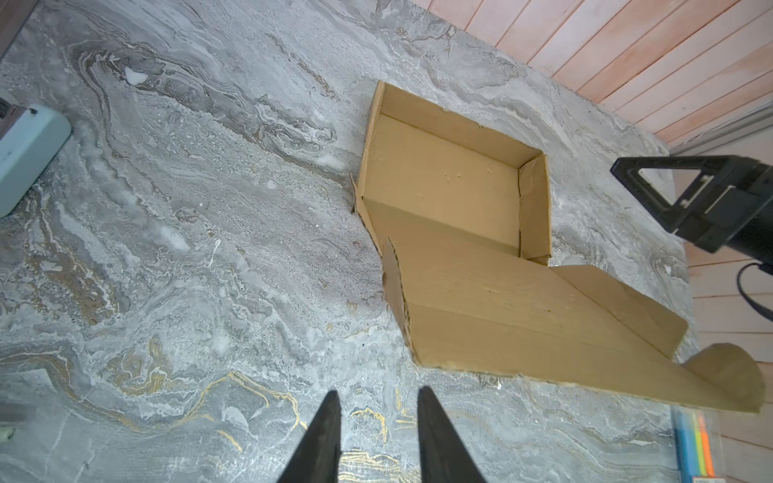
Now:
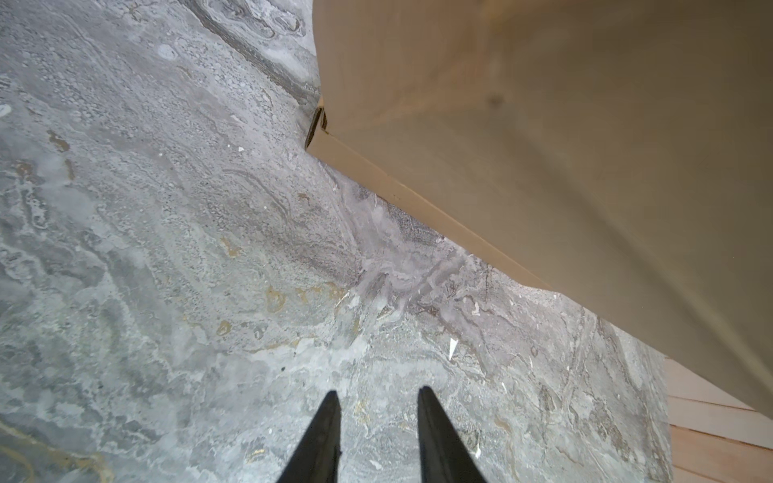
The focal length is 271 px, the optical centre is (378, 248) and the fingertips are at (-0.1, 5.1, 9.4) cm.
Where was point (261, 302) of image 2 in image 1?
[344, 310]
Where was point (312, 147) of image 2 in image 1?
[355, 213]
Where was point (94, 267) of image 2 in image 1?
[268, 306]
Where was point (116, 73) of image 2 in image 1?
[253, 206]
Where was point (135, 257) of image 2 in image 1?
[282, 298]
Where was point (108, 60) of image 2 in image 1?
[249, 200]
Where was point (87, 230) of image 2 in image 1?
[261, 289]
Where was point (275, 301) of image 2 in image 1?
[352, 308]
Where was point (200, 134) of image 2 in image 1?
[296, 224]
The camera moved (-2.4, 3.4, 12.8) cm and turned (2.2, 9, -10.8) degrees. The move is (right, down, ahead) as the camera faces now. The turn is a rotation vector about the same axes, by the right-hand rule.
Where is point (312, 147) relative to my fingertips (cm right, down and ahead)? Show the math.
Match in image 1: (355, 213)
Lens distortion: small
Corrected for the turn = (355, 213) rotated by (-2.2, -9, 10.8) degrees = (318, 215)
Parallax in y = 215 - 147 = 68 px
Pixels from centre = 215 - 248 = -33 px
Depth = (focal length · move down - pixels from centre · move ahead) / parallax = (271 · 3.4 - (-33) · 12.8) / 68 = (921.4 - (-422.4)) / 68 = 1343.8 / 68 = 19.8 cm
Right of the camera ≈ -4.8 cm
Down from the camera ≈ -6.9 cm
Offset = (right, down, depth) - fingertips = (-4.8, -6.9, 19.8) - (-0.1, 5.1, 9.4) = (-4.7, -12.0, 10.4) cm
Between the fingers? no
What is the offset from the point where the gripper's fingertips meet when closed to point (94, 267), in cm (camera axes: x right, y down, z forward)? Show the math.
Match in image 1: (268, 306)
Lens distortion: small
Corrected for the turn = (268, 306) rotated by (-2.2, -9, 10.8) degrees = (202, 294)
Parallax in x = 202 - 94 = 108 px
Pixels from centre = 202 - 378 = -176 px
Depth = (focal length · move right - pixels from centre · move ahead) / parallax = (271 · (-2.4) - (-176) · 12.8) / 108 = (-650.4 - (-2252.8)) / 108 = 1602.4 / 108 = 14.8 cm
Right of the camera = (x - centre x) · depth / focal length = (94 - 378) · 14.8 / 271 = -15.5 cm
Down from the camera = (y - centre y) · depth / focal length = (267 - 248) · 14.8 / 271 = 1.0 cm
Offset = (right, down, depth) - fingertips = (-15.5, 1.0, 14.8) - (-0.1, 5.1, 9.4) = (-15.4, -4.1, 5.4) cm
Between the fingers? no
